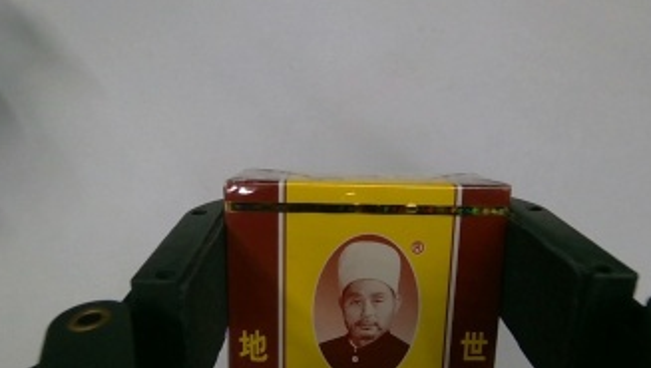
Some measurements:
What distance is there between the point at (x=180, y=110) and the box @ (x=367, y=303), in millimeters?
179 mm.
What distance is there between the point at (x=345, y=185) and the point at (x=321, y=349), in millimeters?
35 mm.
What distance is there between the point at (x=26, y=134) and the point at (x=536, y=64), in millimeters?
278 mm.
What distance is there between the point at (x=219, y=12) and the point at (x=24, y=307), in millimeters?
186 mm.
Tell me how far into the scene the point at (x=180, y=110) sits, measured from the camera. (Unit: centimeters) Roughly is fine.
23 cm.
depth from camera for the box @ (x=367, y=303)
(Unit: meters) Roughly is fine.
0.09 m.
